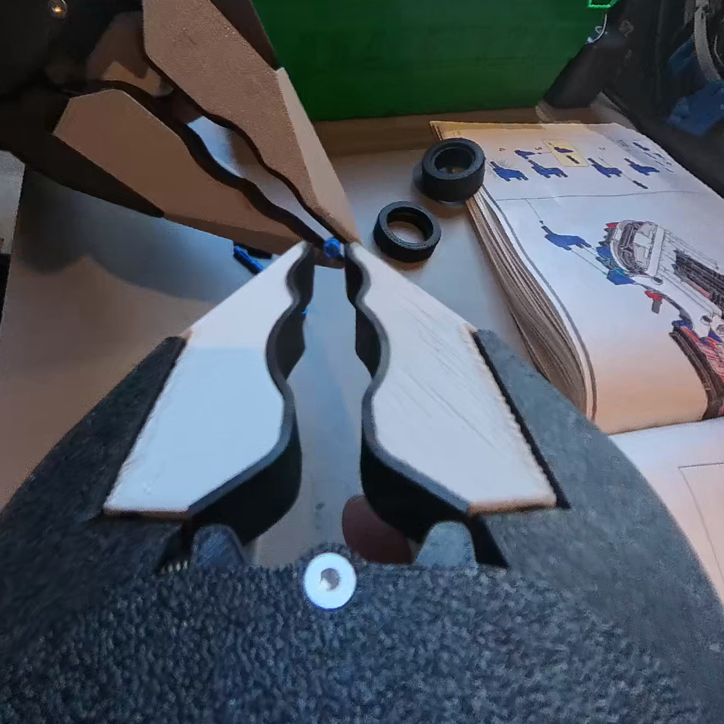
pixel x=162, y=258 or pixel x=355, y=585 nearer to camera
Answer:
pixel x=355, y=585
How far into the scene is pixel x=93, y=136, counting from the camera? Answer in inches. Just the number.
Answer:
5.0
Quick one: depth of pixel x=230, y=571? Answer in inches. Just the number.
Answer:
2.2
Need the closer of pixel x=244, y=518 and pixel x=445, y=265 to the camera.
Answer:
pixel x=244, y=518
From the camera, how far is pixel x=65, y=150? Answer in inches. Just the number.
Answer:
5.0
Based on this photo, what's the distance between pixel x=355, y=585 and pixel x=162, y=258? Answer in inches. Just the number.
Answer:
9.8
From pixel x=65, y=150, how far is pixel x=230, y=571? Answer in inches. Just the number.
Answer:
5.5
